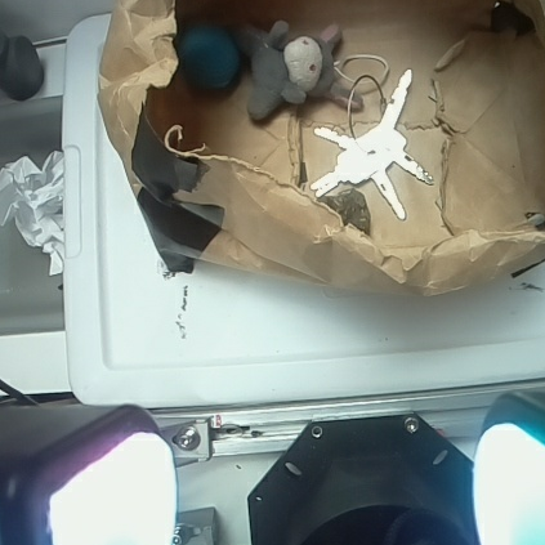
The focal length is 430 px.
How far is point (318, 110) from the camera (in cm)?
30.4
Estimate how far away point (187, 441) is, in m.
0.29
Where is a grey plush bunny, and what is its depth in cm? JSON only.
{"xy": [294, 70], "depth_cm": 26.8}
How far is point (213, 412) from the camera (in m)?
0.29
